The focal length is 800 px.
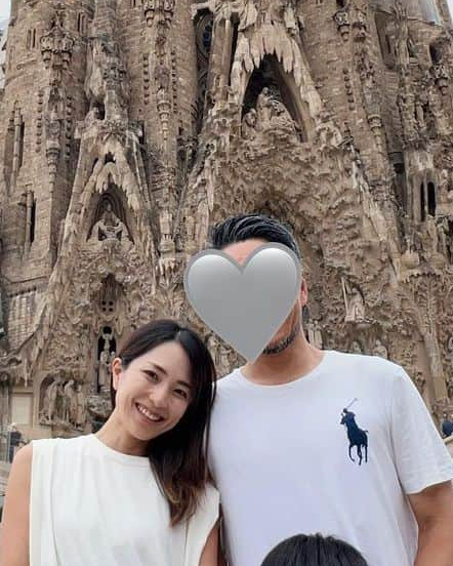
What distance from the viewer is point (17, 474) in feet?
5.63

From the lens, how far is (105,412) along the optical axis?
2142cm

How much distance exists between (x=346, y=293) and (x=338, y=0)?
1246 cm

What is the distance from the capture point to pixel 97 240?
22339 millimetres

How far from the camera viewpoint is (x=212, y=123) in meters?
23.8

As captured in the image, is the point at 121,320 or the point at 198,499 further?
the point at 121,320

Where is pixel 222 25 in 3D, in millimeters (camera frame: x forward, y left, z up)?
(26016, 111, 8515)

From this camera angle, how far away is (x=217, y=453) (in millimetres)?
1809

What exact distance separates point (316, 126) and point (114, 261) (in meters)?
7.57

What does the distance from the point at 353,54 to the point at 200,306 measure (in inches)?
1096

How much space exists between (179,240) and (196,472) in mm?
20740

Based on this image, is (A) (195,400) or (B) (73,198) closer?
(A) (195,400)

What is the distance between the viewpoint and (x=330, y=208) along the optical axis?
24.0 m

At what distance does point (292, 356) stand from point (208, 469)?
0.32 m

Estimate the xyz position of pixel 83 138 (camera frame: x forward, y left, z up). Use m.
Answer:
(23.51, 4.30, 4.35)

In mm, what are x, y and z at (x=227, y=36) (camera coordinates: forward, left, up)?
(25987, -21, 8120)

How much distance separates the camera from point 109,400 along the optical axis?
71.8 feet

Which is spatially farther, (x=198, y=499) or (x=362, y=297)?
(x=362, y=297)

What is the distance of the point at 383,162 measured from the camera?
25853 millimetres

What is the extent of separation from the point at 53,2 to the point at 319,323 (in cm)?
1415

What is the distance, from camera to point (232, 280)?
1.70 metres
